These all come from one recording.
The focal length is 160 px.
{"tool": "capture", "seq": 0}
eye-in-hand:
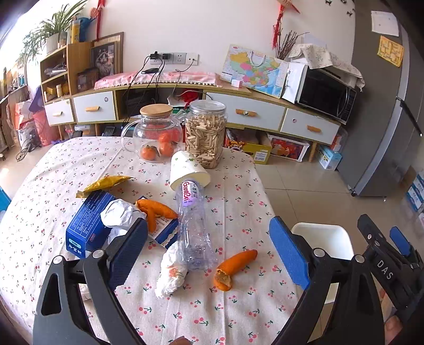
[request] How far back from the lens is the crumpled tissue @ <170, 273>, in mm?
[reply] Approx. 188 millimetres
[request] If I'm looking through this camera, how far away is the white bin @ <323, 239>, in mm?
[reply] Approx. 383 millimetres
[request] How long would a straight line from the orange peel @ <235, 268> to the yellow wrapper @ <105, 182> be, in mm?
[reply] Approx. 271 millimetres
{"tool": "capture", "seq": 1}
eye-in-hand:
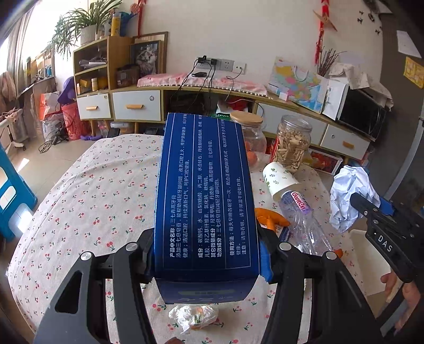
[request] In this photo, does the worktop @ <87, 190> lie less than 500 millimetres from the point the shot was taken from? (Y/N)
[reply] Y
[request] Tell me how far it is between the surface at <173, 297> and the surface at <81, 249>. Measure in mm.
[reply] Approx. 238 millimetres
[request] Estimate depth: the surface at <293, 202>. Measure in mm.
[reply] Approx. 270 millimetres
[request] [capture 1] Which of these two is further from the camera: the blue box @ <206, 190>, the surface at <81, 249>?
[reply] The surface at <81, 249>
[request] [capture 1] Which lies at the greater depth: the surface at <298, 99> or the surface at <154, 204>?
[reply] The surface at <298, 99>
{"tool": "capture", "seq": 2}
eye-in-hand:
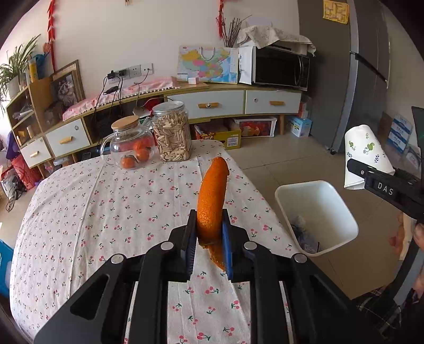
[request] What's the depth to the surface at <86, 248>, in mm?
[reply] Approx. 234 millimetres
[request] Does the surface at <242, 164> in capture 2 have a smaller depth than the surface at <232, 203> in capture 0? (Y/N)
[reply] N
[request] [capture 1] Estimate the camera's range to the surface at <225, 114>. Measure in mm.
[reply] Approx. 927 millimetres
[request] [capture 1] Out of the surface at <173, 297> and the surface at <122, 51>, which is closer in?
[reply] The surface at <173, 297>
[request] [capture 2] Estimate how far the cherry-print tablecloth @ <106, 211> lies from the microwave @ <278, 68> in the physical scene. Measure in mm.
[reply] Approx. 1120 millimetres
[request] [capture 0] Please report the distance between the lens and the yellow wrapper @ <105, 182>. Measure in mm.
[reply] Approx. 268 millimetres
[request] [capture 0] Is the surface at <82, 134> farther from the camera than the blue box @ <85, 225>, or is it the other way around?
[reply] The surface at <82, 134>
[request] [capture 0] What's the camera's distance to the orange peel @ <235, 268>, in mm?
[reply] Approx. 208 millimetres
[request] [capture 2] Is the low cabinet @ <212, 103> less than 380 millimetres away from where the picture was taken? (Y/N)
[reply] N
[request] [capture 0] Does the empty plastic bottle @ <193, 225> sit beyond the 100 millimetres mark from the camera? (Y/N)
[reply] Y
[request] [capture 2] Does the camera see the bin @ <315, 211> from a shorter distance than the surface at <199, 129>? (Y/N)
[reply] Y
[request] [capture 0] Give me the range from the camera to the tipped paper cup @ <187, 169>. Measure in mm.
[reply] Approx. 315 millimetres
